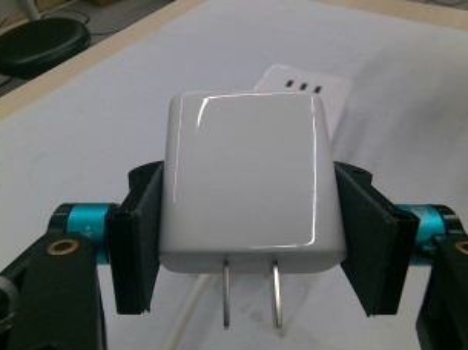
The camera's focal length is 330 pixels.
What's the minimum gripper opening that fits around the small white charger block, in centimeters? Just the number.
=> 4.9
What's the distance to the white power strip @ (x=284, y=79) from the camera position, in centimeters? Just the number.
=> 33.6
